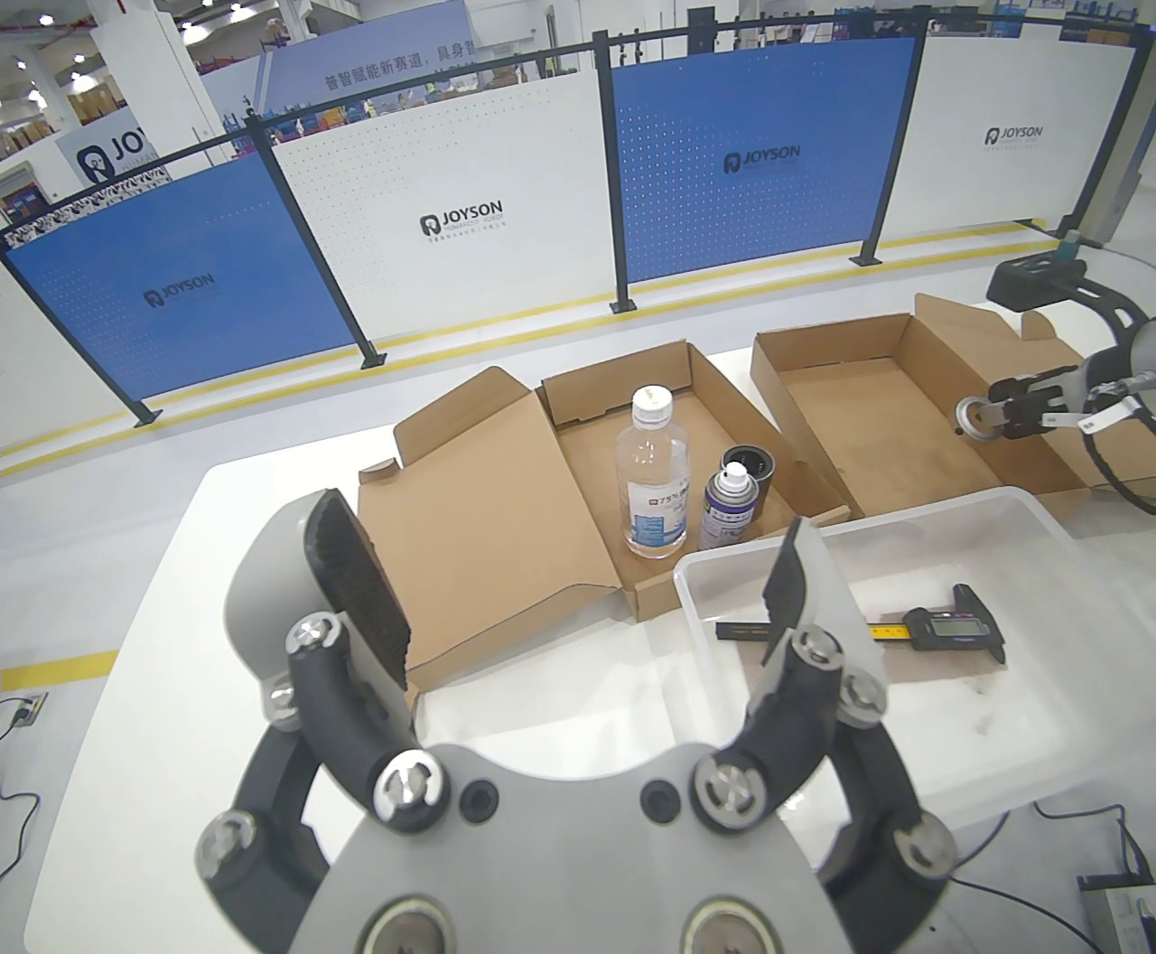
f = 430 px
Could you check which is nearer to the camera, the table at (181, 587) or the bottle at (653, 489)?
bottle
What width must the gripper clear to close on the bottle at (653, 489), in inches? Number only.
2.5
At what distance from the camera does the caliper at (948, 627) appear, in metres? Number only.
0.345
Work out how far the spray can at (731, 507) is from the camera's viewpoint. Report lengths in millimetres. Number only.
366
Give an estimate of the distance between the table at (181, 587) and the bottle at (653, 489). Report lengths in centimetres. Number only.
59.1
